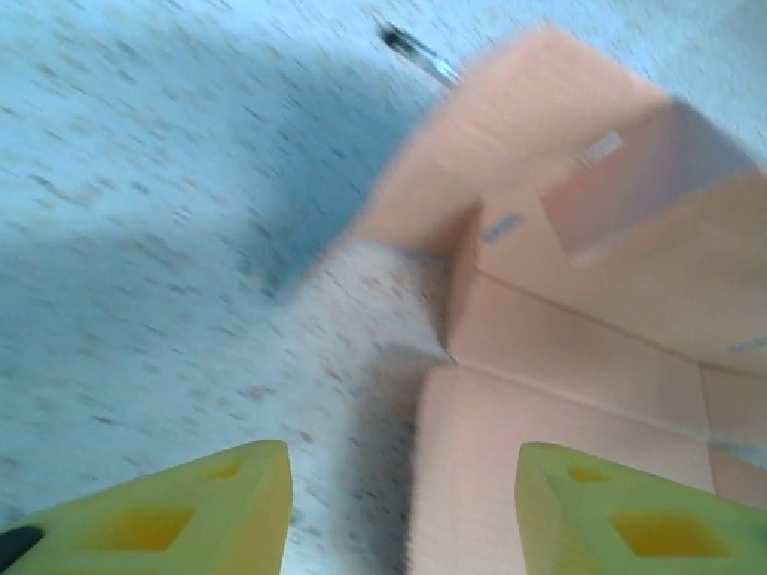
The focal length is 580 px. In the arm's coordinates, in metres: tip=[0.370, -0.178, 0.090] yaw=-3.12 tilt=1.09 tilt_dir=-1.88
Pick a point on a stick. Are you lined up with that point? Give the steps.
Stick: pixel (418, 52)
Spot straight below the gripper: (248, 515)
Error right in the image: about 0.048 m
Error up in the image: about 0.195 m
Image right, in the arm's axes = (cos(yaw), sin(yaw)) = (cos(-3.12), sin(-3.12)) = (-1.000, -0.022)
Image up, in the arm's axes = (-sin(yaw), cos(yaw)) = (0.022, -1.000)
Move = error right * image right + error up * image up = 0.048 * (-1.000, -0.022) + 0.195 * (0.022, -1.000) = (-0.044, -0.196) m
New position = tip + move = (0.370, -0.178) + (-0.044, -0.196) = (0.326, -0.374) m
Length of the move = sqrt((-0.044)^2 + (-0.196)^2) = 0.201 m
Lined up (within 0.02 m)? 0.201 >= 0.02, so no
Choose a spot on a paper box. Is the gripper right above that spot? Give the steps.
Paper box: pixel (589, 305)
Spot straight below the gripper: (248, 515)
Error right in the image: about 0.129 m
Error up in the image: about 0.087 m
Image right, in the arm's axes = (cos(yaw), sin(yaw)) = (cos(-3.12), sin(-3.12)) = (-1.000, -0.022)
Image up, in the arm's axes = (-sin(yaw), cos(yaw)) = (0.022, -1.000)
Move = error right * image right + error up * image up = 0.129 * (-1.000, -0.022) + 0.087 * (0.022, -1.000) = (-0.127, -0.090) m
New position = tip + move = (0.370, -0.178) + (-0.127, -0.090) = (0.243, -0.268) m
Length of the move = sqrt((-0.127)^2 + (-0.090)^2) = 0.156 m
Lined up (within 0.02 m)? 0.156 >= 0.02, so no
